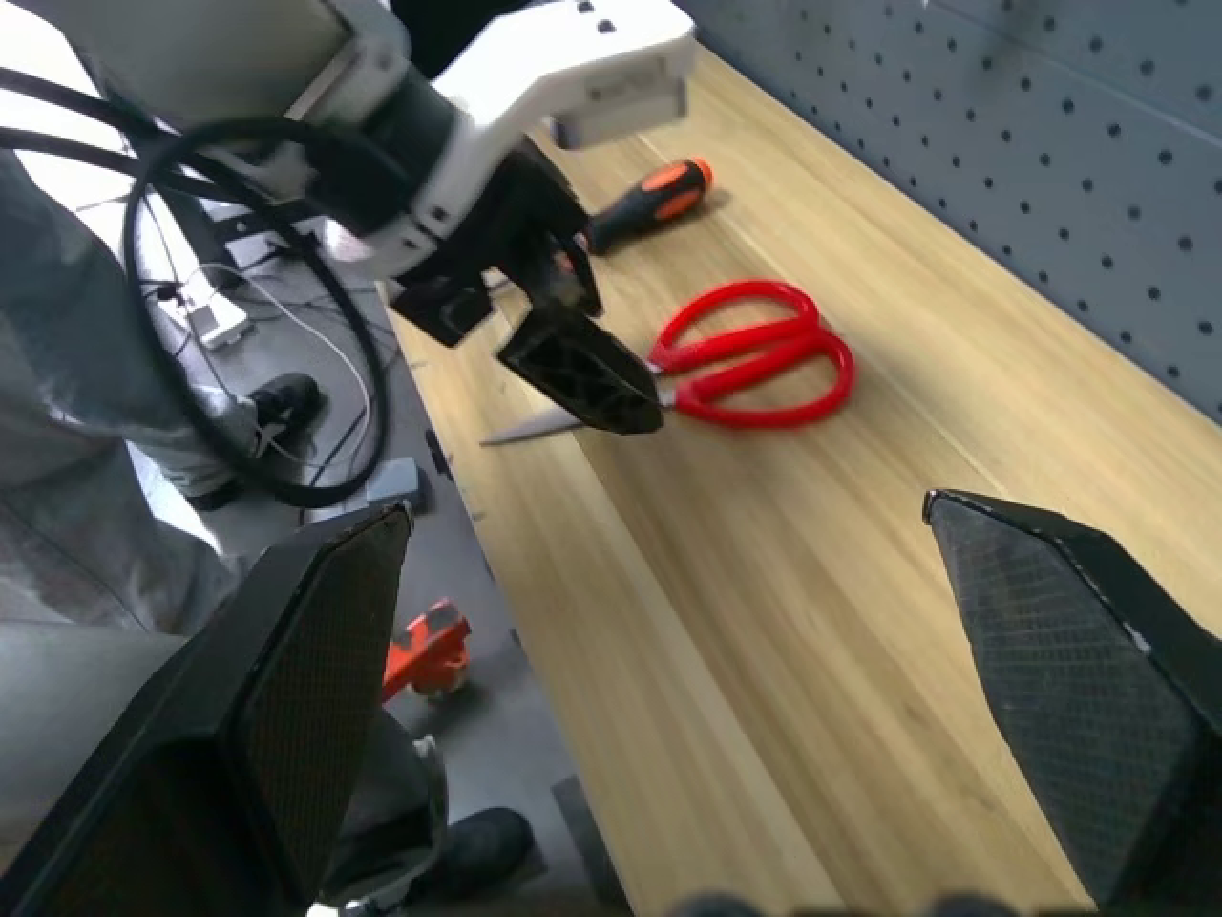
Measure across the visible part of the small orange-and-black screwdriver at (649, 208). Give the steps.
True size ≈ 2.8 cm
Edge pixels: (637, 184), (659, 228)
Size in pixels = √((659 - 637)² + (228 - 184)²) = 49 px
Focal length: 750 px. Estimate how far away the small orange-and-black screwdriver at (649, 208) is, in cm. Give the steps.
Depth = focal length × true size / size in pixels = 750 × 2.8 / 49 = 42.9 cm
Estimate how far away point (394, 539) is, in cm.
9.8
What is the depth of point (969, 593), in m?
0.09
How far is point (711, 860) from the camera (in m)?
0.22
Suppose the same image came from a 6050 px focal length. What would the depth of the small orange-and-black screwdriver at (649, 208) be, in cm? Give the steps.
Depth = focal length × true size / size in pixels = 6050 × 2.8 / 49 = 345.7 cm
